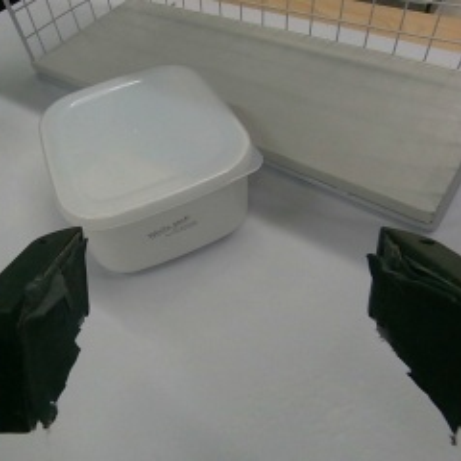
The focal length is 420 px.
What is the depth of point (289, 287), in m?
0.246
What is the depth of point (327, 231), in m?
0.267
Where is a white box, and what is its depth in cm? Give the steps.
Location: (146, 162)
Edges: (57, 197), (247, 134)
Size in the image = sqrt((247 - 57)^2 + (197 - 134)^2) = 200 px
Physical size: about 11.0 cm
Depth = focal length * physical size / size in the image = 420 * 11.0 / 200 = 23.1 cm
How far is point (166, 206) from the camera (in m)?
0.219
